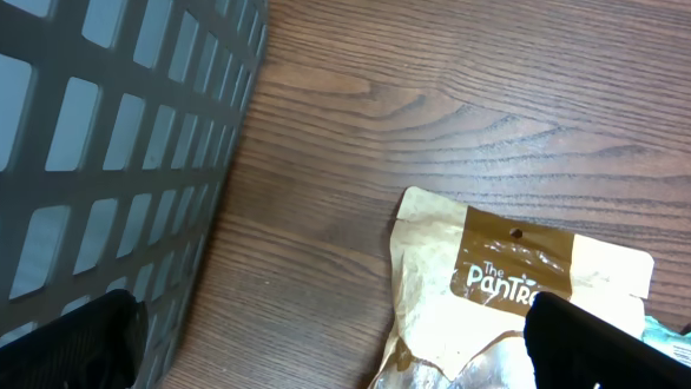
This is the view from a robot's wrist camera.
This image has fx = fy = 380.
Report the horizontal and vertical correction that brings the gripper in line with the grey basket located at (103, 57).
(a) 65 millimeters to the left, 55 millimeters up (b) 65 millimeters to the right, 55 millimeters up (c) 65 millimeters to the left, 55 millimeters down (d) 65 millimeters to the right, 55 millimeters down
a
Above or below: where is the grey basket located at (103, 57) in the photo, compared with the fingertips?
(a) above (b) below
a
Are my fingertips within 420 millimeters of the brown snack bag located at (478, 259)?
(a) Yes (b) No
a
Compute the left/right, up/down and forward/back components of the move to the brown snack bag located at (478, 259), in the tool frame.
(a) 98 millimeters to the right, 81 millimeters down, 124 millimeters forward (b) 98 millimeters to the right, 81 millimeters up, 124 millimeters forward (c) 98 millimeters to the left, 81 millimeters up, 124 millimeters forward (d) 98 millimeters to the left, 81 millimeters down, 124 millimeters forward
a
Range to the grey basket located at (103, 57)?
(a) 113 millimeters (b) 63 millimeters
a
